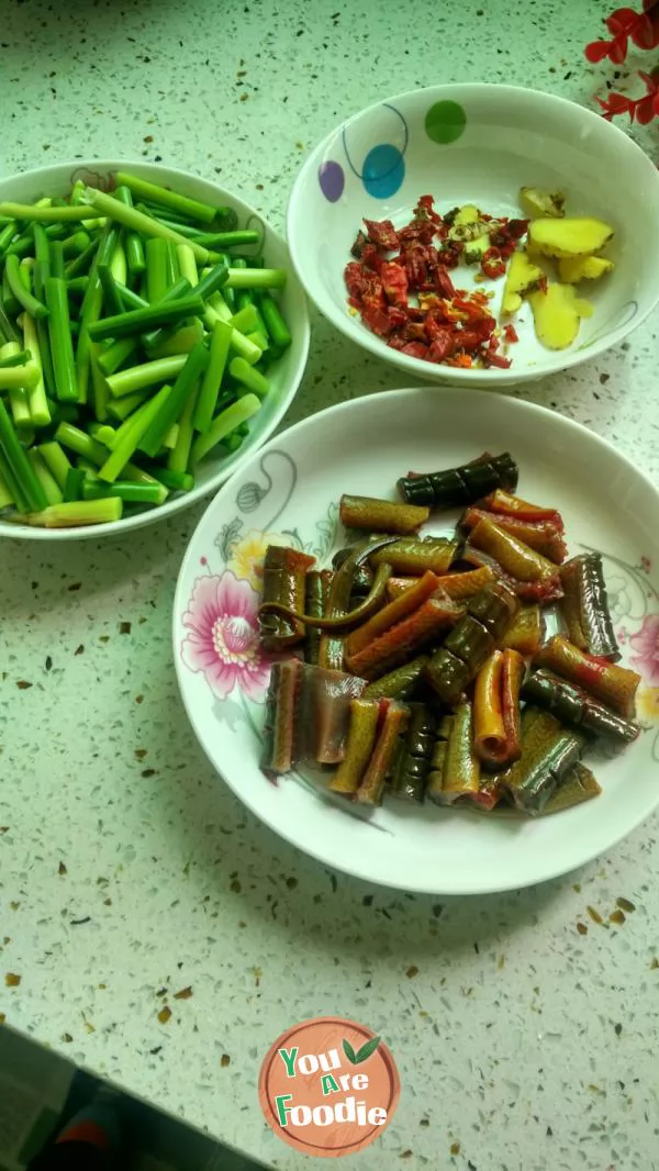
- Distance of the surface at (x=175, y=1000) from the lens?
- Depth: 0.428 m.
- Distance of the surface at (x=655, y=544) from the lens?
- Depth: 0.469 m.
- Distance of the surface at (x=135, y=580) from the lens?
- Depth: 0.496 m.
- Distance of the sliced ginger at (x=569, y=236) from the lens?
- Depth: 0.530 m.
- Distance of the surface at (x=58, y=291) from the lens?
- Depth: 0.489 m.
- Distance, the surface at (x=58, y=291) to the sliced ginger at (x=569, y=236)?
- It's about 0.242 m.
